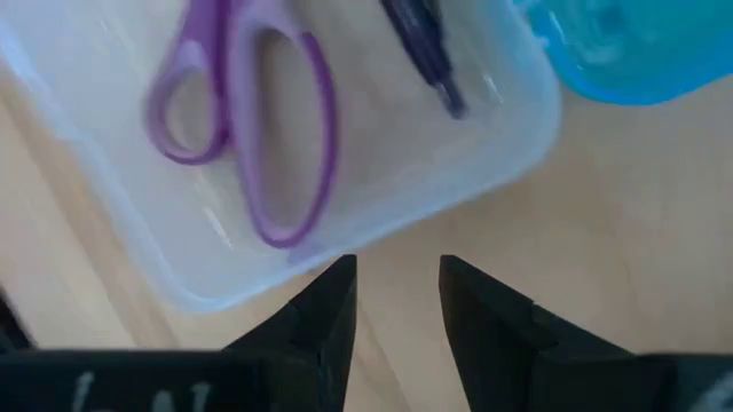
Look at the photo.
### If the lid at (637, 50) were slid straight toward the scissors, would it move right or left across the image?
left

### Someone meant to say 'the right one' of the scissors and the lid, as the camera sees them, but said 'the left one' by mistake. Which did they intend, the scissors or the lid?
the lid

